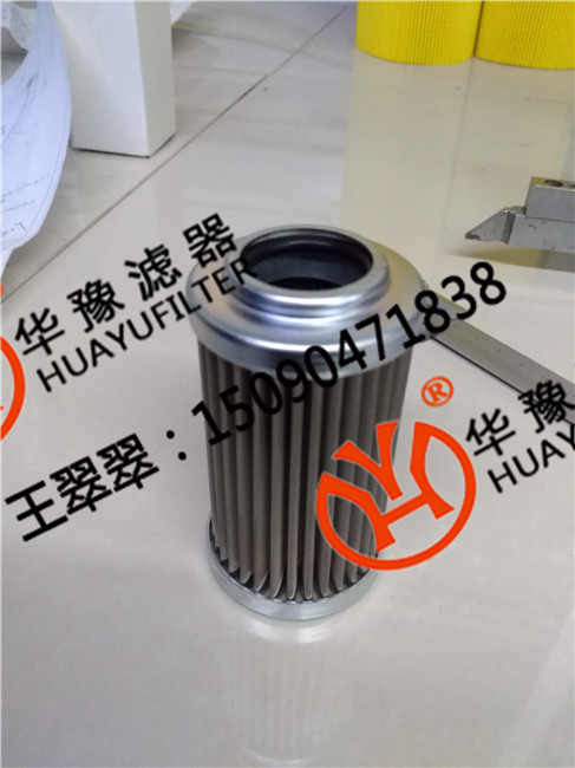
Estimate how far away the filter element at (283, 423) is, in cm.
13.9
